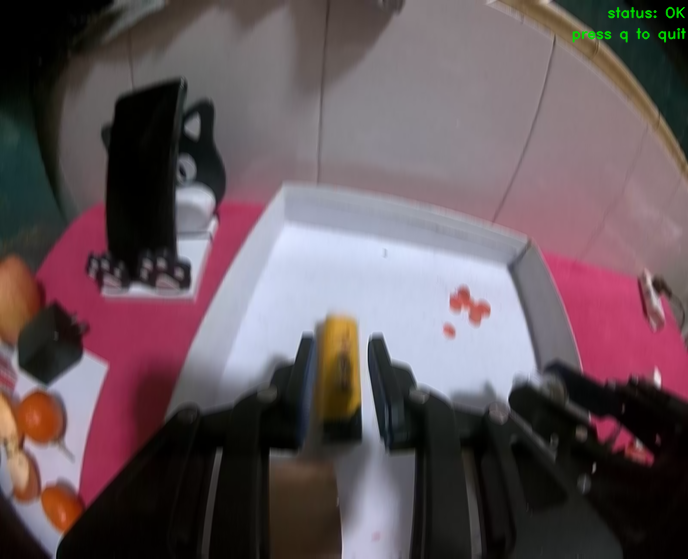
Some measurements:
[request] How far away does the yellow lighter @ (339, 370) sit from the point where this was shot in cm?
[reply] 14.4
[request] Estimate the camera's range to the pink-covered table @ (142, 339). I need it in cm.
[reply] 15.2
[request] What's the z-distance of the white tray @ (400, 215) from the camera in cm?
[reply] 22.6
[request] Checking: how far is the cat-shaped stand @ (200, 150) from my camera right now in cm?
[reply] 17.6
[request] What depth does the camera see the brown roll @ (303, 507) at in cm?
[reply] 7.3
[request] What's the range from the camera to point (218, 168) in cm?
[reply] 19.6
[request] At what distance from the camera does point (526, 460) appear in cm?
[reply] 4.6
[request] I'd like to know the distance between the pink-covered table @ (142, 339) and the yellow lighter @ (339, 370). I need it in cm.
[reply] 14.6
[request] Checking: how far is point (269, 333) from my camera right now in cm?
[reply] 17.2
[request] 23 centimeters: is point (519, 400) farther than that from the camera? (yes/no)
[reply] No.
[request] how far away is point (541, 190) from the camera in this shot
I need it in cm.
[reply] 21.5
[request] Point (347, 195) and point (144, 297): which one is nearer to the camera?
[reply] point (144, 297)
